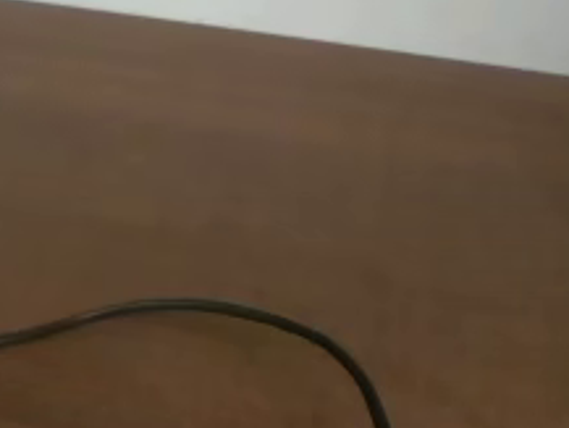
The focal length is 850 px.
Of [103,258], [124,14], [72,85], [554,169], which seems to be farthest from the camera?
[124,14]

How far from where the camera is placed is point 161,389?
0.335 metres

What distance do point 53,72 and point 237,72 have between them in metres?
0.121

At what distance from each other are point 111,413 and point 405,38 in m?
0.386

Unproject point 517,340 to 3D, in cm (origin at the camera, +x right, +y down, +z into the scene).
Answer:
(10.0, 5.3, 37.5)

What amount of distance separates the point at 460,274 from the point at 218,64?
249 millimetres

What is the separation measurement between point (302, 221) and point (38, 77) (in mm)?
221

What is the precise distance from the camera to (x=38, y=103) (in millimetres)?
513

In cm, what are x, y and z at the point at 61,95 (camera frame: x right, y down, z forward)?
(-14.0, -7.4, 52.5)

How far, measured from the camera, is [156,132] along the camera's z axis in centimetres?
49.7

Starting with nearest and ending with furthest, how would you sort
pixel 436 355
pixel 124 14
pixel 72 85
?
pixel 436 355 → pixel 72 85 → pixel 124 14

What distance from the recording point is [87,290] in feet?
1.241

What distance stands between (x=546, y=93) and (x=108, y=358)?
37.4 centimetres

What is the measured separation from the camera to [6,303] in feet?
1.206

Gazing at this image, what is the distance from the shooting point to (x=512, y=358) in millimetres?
366

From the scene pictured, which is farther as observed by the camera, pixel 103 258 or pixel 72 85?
pixel 72 85

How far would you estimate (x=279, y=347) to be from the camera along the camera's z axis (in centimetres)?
35.9

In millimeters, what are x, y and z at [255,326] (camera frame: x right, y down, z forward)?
(-12, 47, 369)

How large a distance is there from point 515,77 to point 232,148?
233mm

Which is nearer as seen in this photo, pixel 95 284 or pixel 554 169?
pixel 95 284

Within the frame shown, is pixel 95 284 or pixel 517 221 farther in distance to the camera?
pixel 517 221

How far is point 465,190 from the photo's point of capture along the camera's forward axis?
0.473m

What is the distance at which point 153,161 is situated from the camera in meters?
0.469
